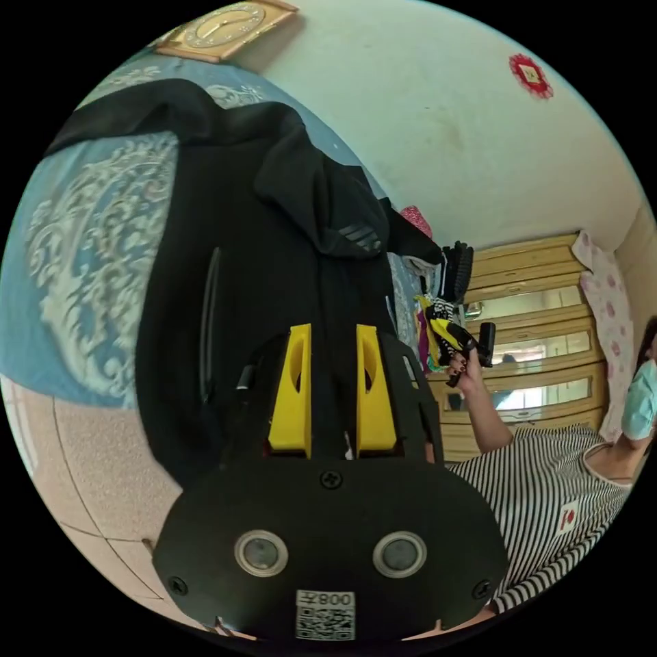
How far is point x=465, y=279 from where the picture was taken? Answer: It's 117.8 centimetres away.
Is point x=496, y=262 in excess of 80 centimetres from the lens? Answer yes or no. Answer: Yes
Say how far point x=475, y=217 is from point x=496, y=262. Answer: Straight line: 51.0 centimetres.
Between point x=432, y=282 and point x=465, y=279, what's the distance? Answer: Just about 25.9 centimetres.
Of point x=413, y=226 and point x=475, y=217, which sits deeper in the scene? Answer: Point x=475, y=217, by depth.
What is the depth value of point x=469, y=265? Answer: Around 114.0 centimetres.
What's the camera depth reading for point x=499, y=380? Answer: Depth: 128.4 centimetres.
